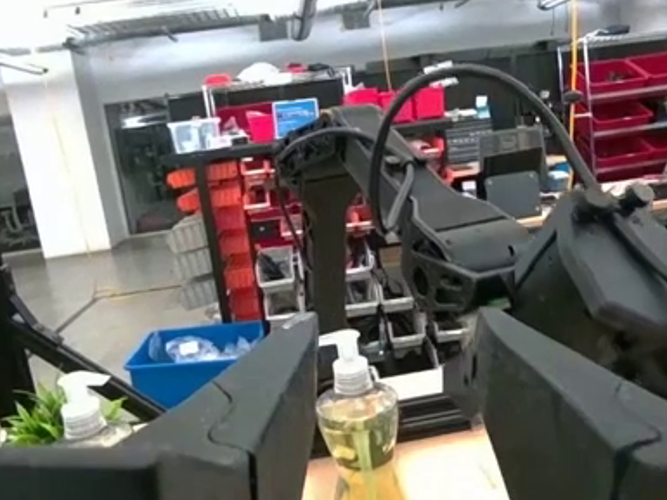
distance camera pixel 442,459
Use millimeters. Depth: 664mm.
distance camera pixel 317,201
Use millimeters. Depth: 539mm.
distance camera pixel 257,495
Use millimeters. Depth: 61mm.
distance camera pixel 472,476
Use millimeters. Depth: 624mm.
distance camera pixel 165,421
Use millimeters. Depth: 64mm.
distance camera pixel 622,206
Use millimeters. Depth: 257mm.
